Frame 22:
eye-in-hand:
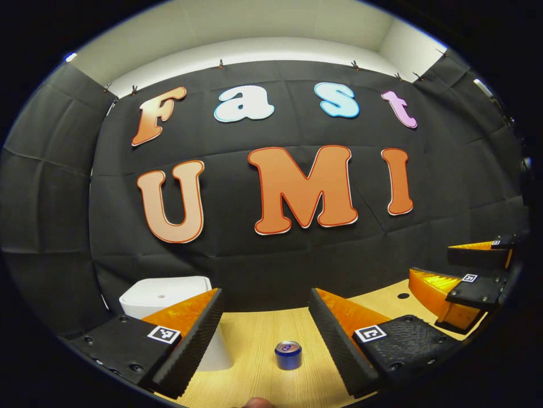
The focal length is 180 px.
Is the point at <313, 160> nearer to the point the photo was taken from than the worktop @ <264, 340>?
No.
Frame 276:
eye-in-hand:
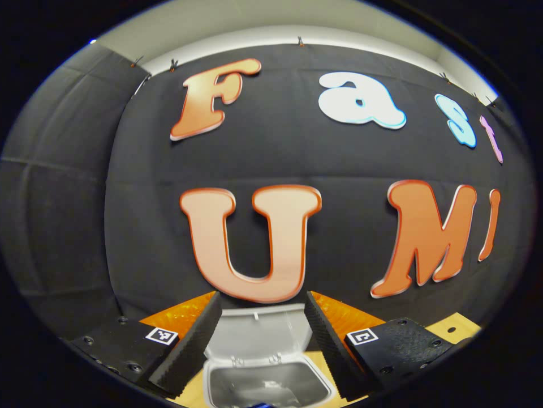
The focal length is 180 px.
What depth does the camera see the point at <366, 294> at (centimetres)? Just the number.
33.9
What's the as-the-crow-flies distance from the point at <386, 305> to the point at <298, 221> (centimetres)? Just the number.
36.2
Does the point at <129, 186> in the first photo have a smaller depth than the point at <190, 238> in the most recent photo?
No.
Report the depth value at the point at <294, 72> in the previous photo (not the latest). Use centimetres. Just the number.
64.1
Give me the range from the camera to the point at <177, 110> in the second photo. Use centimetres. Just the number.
47.0
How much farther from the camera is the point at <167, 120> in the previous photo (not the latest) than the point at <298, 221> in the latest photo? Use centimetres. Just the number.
28.9
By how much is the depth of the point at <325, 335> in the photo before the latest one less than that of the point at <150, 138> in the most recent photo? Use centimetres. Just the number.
38.9
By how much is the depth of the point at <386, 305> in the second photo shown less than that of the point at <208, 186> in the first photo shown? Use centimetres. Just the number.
27.1
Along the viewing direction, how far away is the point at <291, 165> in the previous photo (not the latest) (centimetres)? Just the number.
61.2
